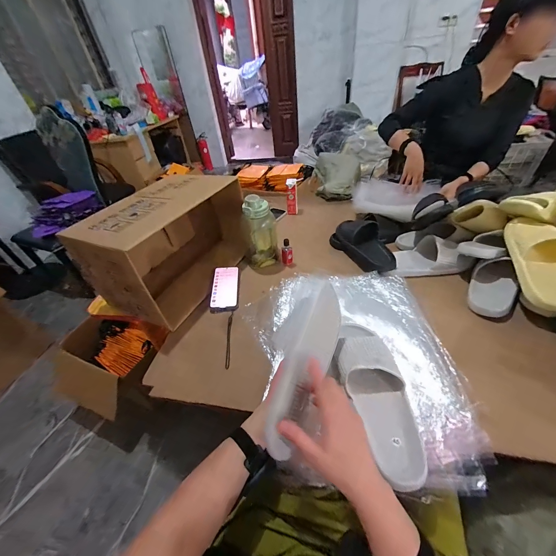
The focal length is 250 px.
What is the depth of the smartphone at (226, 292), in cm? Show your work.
Opposite edges: (225, 267), (223, 312)
Actual size across the line of sight: about 13.2 cm
Size in pixels = sqrt((225 - 223)^2 + (312 - 267)^2) = 45 px
Distance = focal length * actual size / size in pixels = 250 * 13.2 / 45 = 73.3 cm
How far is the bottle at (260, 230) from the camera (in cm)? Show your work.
Opposite edges: (255, 194), (263, 267)
Actual size across the line of sight: about 22.3 cm
Size in pixels = sqrt((263 - 255)^2 + (267 - 194)^2) = 73 px
Distance = focal length * actual size / size in pixels = 250 * 22.3 / 73 = 76.4 cm
